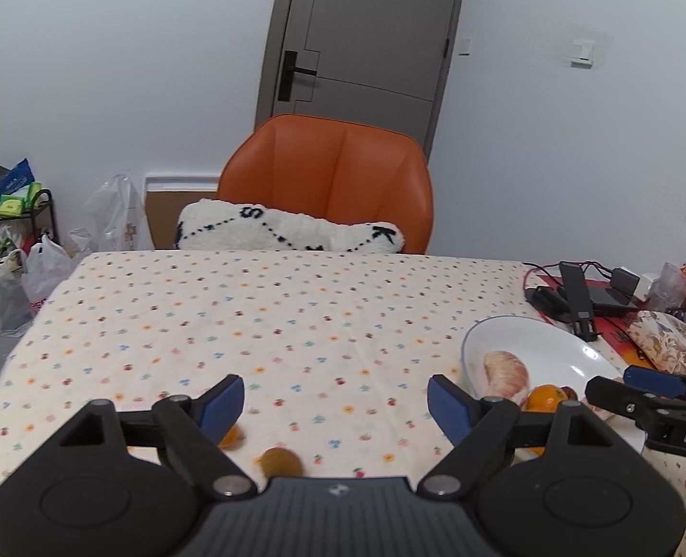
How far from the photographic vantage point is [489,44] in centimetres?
122.5

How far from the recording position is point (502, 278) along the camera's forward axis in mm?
525

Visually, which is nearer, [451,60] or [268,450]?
[268,450]

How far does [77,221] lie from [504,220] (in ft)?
6.271

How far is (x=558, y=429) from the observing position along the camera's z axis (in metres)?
0.071

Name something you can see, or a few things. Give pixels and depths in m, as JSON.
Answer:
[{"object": "orange chair", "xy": [328, 181], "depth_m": 0.801}, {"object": "kiwi", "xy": [280, 462], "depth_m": 0.186}, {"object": "tabletop", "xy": [245, 319], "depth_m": 0.332}]

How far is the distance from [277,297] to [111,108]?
4.844 feet

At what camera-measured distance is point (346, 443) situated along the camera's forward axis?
9.09 inches

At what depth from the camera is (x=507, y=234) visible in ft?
4.113

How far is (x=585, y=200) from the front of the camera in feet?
2.970

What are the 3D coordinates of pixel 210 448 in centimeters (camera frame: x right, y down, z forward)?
(-2.9, 3.7, 6.9)

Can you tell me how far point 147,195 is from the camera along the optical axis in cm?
138.5

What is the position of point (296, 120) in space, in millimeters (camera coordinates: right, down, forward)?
(-109, -374, 784)

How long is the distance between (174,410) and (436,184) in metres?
1.763

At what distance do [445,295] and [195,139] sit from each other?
1401 mm

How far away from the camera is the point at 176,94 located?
1281 mm

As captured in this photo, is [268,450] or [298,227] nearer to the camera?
[268,450]

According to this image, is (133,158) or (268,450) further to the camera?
(133,158)
